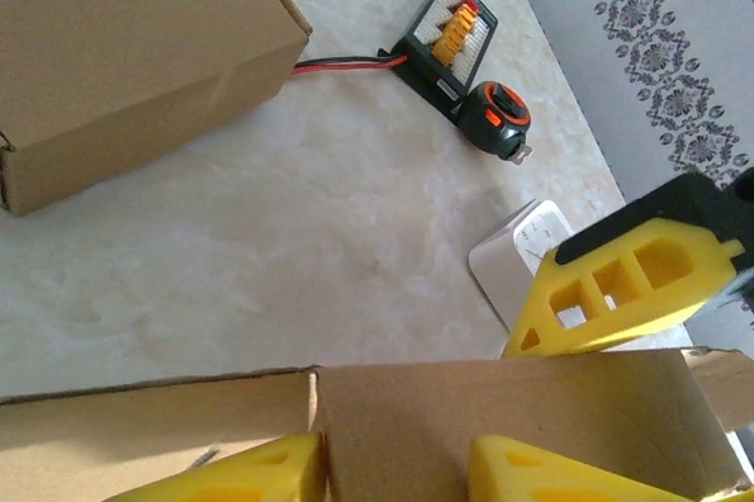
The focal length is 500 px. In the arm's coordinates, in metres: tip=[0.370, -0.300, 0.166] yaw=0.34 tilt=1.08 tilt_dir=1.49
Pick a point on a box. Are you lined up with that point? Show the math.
Box: at (121, 64)
Going straight down, the gripper lands at: (397, 458)
Offset right in the picture ~ -0.065 m
Offset up in the picture ~ 0.145 m
Picture right, in the arm's axes = (cos(yaw), sin(yaw)) = (cos(0.34), sin(0.34)) = (0.943, 0.333)
Picture up, in the arm's axes = (-sin(yaw), cos(yaw)) = (-0.333, 0.943)
Move = offset right * picture right + offset up * picture up = -0.065 * (0.943, 0.333) + 0.145 * (-0.333, 0.943) = (-0.110, 0.115) m
New position = tip + move = (0.370, -0.300) + (-0.110, 0.115) = (0.260, -0.185) m
Length of the move = sqrt((-0.110)**2 + 0.115**2) = 0.159 m
Lined up (within 0.02 m)? 0.159 >= 0.02, so no
